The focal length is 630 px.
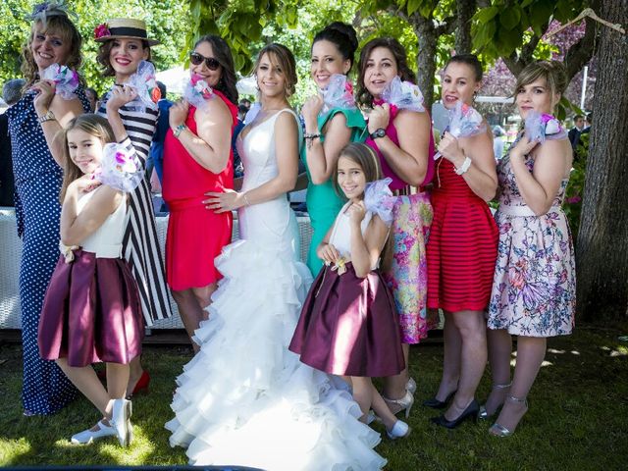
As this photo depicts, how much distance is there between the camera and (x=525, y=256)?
3.23m

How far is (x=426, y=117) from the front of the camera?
125 inches

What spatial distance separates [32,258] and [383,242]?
194 cm

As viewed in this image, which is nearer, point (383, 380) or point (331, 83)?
point (331, 83)

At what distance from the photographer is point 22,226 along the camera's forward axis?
12.3ft

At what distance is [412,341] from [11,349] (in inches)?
124

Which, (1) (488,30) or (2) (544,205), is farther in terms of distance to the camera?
(1) (488,30)

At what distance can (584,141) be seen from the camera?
7.26 m

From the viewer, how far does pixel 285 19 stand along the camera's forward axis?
266 inches

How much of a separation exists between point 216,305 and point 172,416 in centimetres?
83

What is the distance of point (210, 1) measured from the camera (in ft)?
16.5

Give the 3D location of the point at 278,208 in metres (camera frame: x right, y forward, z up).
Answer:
(-0.19, 3.29, 0.14)

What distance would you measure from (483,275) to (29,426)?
103 inches

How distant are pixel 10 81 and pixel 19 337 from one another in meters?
2.61

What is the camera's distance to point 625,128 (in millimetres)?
4887

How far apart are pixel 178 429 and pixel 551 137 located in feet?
7.79

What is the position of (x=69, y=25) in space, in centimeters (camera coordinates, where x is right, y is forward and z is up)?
(-132, 340, 114)

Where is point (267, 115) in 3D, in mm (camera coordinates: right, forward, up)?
(-242, 3270, 624)

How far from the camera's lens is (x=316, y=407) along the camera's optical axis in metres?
2.98

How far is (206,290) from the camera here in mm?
3400
